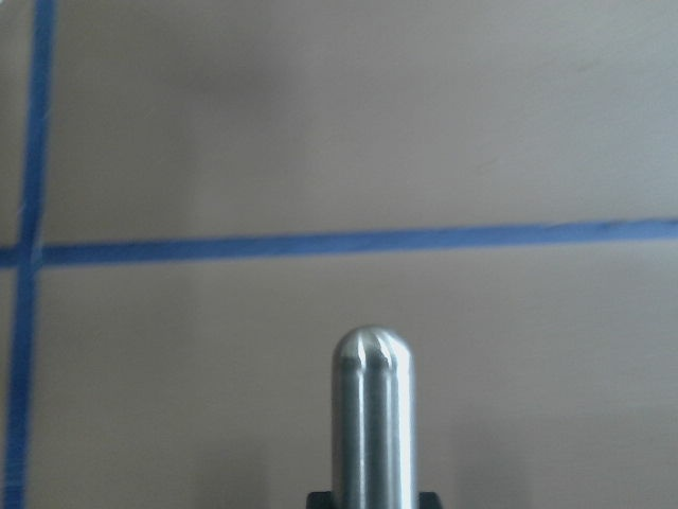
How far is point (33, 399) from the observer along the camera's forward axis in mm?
189

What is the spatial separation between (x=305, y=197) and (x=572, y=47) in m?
0.138

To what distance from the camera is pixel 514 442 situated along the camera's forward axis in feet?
0.641

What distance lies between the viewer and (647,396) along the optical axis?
0.659ft

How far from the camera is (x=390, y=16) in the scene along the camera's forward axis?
8.53 inches

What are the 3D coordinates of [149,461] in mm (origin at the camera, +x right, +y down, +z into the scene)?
(-72, 78, 187)

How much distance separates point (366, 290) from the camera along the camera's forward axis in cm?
20.0

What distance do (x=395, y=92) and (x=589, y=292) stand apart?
0.385ft

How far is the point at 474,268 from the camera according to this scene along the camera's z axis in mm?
204

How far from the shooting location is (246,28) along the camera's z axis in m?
0.212

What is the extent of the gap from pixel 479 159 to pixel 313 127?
0.072 meters

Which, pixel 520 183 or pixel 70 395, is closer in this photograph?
pixel 70 395

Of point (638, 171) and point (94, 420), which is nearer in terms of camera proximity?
point (94, 420)

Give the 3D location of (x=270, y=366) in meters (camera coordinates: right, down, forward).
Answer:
(-0.027, 0.043, 0.193)

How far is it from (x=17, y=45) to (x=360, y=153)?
0.152 metres

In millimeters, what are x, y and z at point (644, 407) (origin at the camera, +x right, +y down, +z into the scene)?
(124, 61, 200)

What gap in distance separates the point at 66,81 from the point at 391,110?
13.8cm

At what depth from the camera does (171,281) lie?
197mm

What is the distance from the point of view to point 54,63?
207 millimetres

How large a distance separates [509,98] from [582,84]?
3.4 cm
